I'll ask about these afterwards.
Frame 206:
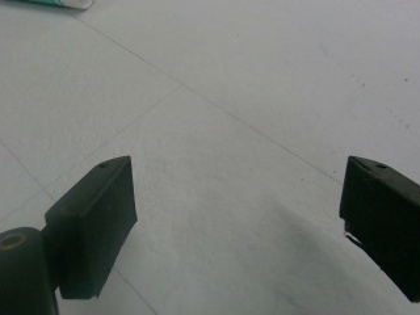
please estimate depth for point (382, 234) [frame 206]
77mm.
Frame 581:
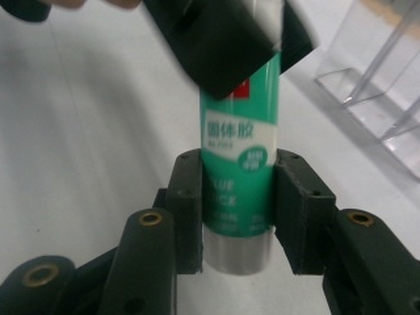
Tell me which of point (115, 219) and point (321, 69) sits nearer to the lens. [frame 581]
Point (115, 219).
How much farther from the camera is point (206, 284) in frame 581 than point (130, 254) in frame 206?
24mm.
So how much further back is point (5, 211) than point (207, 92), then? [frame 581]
66mm.
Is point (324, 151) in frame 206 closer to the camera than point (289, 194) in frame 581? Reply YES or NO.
NO.
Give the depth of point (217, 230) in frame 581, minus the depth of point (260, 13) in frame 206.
-125mm.
